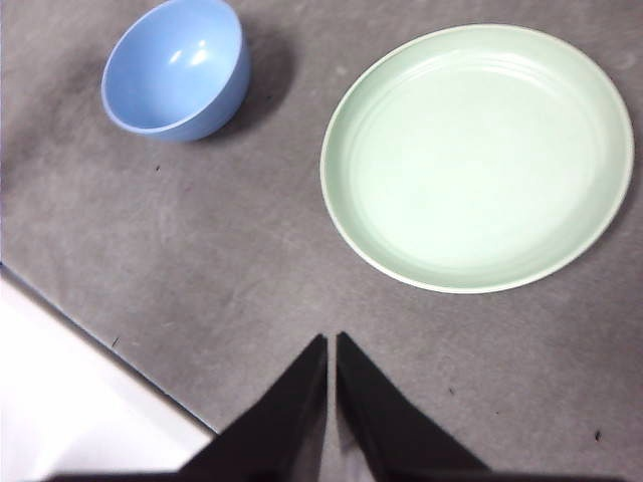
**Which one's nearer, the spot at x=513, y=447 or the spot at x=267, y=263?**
spot at x=513, y=447

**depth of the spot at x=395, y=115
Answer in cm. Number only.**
35.5

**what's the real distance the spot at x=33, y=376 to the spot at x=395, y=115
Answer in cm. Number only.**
36.8

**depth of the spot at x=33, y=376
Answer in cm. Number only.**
38.1

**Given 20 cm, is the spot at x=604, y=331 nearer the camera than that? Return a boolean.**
False

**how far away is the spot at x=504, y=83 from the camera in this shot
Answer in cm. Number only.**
33.7

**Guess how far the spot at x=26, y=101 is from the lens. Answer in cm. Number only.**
50.4

